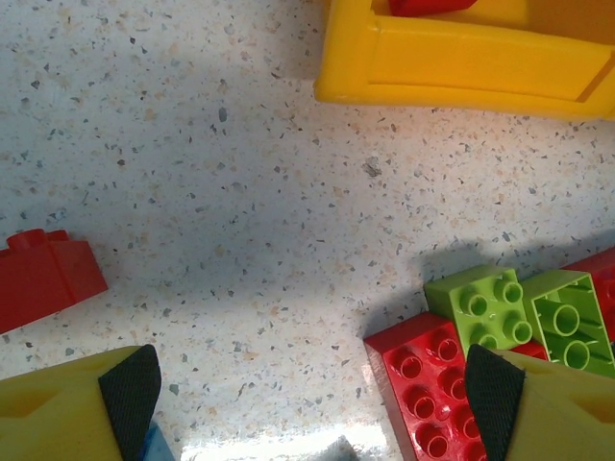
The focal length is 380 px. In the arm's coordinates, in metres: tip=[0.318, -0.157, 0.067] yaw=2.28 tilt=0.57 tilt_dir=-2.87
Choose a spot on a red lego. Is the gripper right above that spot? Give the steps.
Red lego: pixel (50, 273)
Where the gripper would land: (275, 322)
Gap right in the picture ≈ -0.068 m
Gap up in the picture ≈ 0.022 m
Picture right, in the arm's axes = (cos(yaw), sin(yaw)) = (cos(2.28), sin(2.28)) = (-0.651, 0.759)
Picture up, in the arm's axes = (-sin(yaw), cos(yaw)) = (-0.759, -0.651)
Move = gap right · picture right + gap up · picture up = -0.068 · (-0.651, 0.759) + 0.022 · (-0.759, -0.651) = (0.028, -0.066) m
Goal = tip + move = (0.318, -0.157) + (0.028, -0.066) = (0.346, -0.223) m
Length of the move = √(0.028² + (-0.066)²) = 0.072 m
Lined up (within 0.02 m)? 0.072 ≥ 0.02, so no
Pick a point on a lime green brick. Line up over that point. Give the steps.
Lime green brick: pixel (562, 309)
Where the gripper would land: (275, 322)
Gap right in the picture ≈ 0.118 m
Gap up in the picture ≈ 0.004 m
Picture right, in the arm's axes = (cos(yaw), sin(yaw)) = (cos(2.28), sin(2.28)) = (-0.651, 0.759)
Picture up, in the arm's axes = (-sin(yaw), cos(yaw)) = (-0.759, -0.651)
Move = gap right · picture right + gap up · picture up = 0.118 · (-0.651, 0.759) + 0.004 · (-0.759, -0.651) = (-0.080, 0.087) m
Goal = tip + move = (0.318, -0.157) + (-0.080, 0.087) = (0.238, -0.070) m
Length of the move = √((-0.080)² + 0.087²) = 0.118 m
Lined up before moving (within 0.02 m)? 0.118 ≥ 0.02, so no
